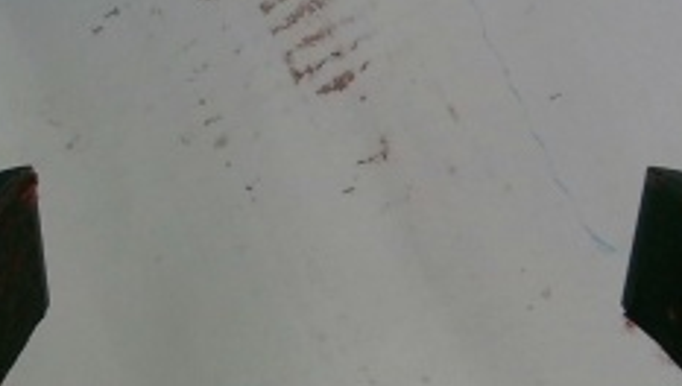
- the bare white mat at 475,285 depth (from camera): 12.5 inches
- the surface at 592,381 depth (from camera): 12.2 inches
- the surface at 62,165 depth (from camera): 13.5 inches
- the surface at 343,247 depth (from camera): 12.7 inches
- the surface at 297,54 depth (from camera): 12.8 inches
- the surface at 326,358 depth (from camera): 12.8 inches
